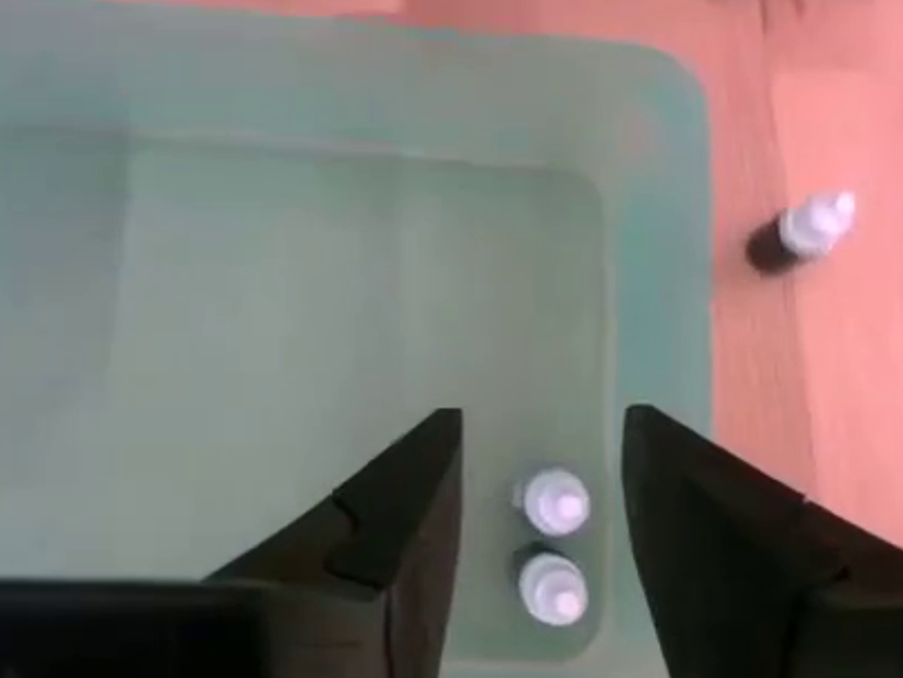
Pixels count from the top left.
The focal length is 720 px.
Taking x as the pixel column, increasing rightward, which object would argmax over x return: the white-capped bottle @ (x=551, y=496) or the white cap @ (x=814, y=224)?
the white cap
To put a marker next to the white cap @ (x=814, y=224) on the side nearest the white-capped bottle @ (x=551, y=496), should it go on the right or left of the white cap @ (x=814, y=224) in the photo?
left
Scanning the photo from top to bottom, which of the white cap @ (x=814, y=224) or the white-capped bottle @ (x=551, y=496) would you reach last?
the white-capped bottle
